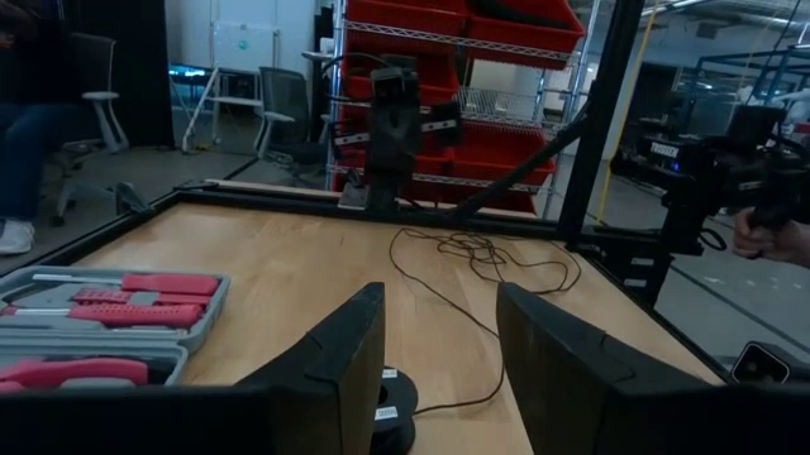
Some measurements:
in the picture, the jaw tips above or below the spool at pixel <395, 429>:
above
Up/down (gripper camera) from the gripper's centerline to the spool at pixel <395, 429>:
down
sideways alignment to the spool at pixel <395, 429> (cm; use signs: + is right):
-1.9
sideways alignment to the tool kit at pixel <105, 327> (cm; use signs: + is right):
-27.7
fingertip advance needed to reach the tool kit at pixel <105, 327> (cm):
20.9
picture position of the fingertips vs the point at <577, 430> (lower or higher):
higher
